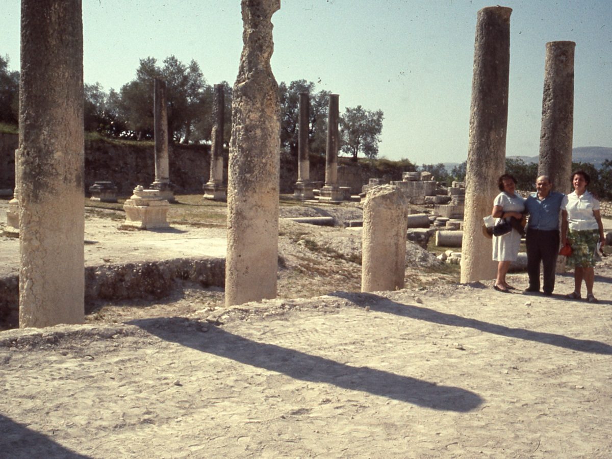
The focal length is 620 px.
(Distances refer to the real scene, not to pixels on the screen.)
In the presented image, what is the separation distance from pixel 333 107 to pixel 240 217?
2381 cm

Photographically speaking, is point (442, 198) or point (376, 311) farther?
point (442, 198)

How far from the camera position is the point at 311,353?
545 centimetres

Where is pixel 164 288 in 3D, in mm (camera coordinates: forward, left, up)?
(10484, 2393, -996)

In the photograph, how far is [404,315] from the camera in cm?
692

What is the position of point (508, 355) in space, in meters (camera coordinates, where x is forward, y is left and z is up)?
(5.55, -1.81, -1.12)

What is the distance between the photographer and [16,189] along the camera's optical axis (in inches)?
504

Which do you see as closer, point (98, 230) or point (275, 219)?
point (275, 219)

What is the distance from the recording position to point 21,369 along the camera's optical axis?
4.67 metres

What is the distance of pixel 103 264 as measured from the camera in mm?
10195

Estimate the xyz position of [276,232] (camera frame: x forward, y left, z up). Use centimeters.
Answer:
(764, 36, -3)

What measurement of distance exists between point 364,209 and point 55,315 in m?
4.56

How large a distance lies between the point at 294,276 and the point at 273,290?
13.8 feet

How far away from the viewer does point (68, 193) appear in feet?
20.7

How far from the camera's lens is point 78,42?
6.23 metres

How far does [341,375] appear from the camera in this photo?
488 cm

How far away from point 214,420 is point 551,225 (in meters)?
5.57

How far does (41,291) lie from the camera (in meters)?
6.37

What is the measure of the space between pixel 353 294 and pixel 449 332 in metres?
1.59

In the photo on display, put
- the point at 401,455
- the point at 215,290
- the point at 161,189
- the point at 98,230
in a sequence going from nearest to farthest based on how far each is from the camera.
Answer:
the point at 401,455
the point at 215,290
the point at 98,230
the point at 161,189

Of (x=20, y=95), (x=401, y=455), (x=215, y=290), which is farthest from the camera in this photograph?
(x=215, y=290)

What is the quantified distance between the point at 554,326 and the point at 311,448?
398cm

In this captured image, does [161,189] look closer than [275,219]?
No
